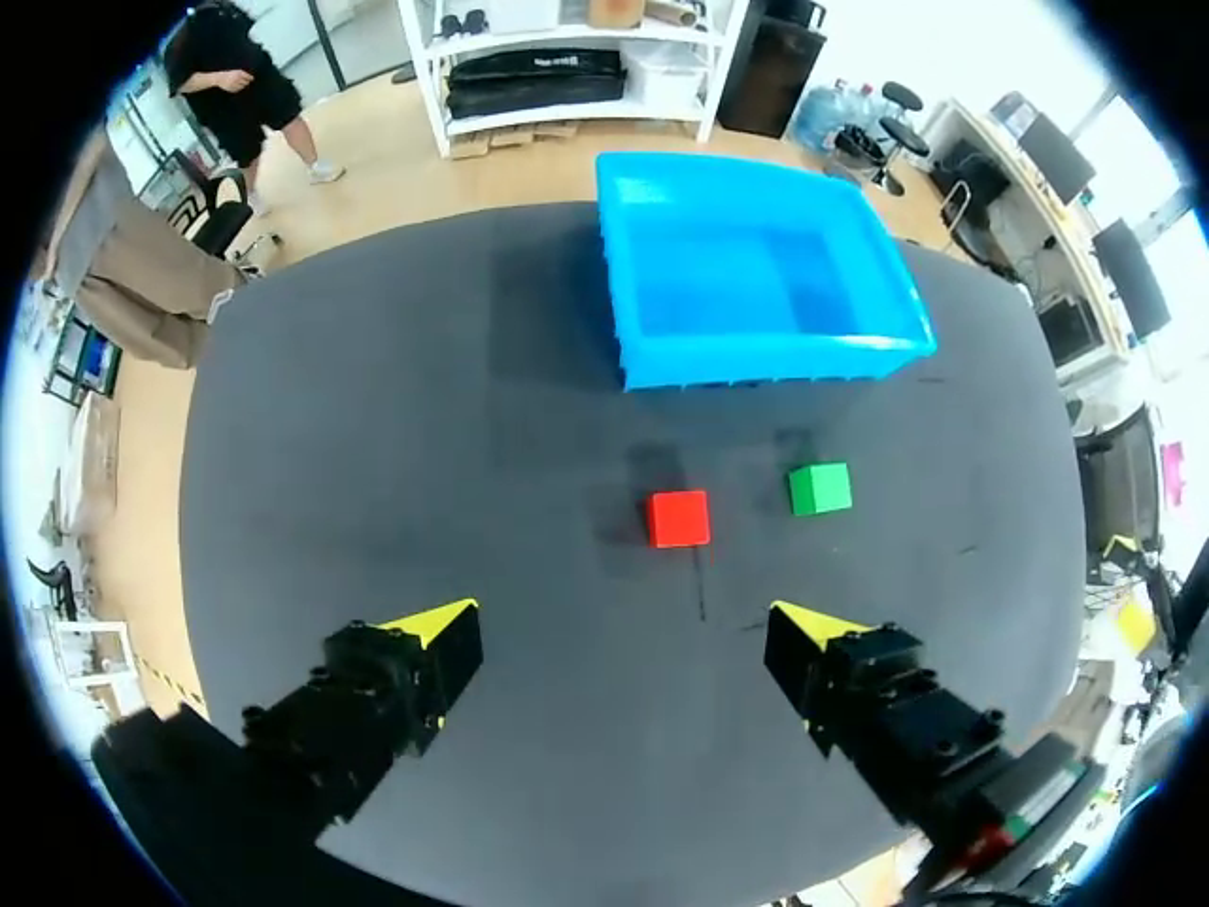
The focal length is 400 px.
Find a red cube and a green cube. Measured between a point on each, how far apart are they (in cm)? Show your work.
Red cube: at (681, 516), depth ≈ 21.5 cm
Green cube: at (818, 490), depth ≈ 22.2 cm
Offset in the image plane ≈ 8.9 cm
Depth offset = 22.2 - 21.5 = 0.7 cm
Distance = √(offset in the image plane² + depth offset²) = √(8.9² + 0.7²) = 8.9 cm
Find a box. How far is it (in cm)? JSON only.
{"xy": [764, 356], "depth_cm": 20.7}
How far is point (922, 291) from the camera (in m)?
0.308
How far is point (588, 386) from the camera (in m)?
0.255
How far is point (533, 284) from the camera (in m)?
0.269
